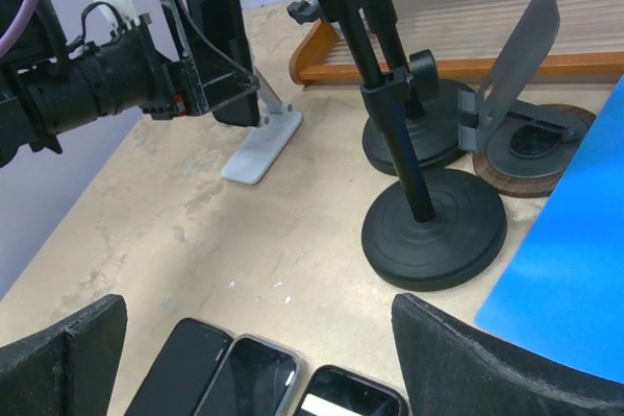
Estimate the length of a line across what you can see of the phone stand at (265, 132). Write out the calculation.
Real span ≈ 11.3 cm
Edges: (249, 184), (278, 96)
Span in pixels = √((278 - 249)² + (184 - 96)²) = 93 px
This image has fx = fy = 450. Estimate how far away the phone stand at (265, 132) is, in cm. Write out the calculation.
Depth = focal length · real span / span in pixels = 450 · 11.3 / 93 = 54.7 cm
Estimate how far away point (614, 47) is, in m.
0.37
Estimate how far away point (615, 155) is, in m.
0.31
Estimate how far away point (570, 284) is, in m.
0.29
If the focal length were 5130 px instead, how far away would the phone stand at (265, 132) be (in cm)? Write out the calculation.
Depth = focal length · real span / span in pixels = 5130 · 11.3 / 93 = 623.3 cm
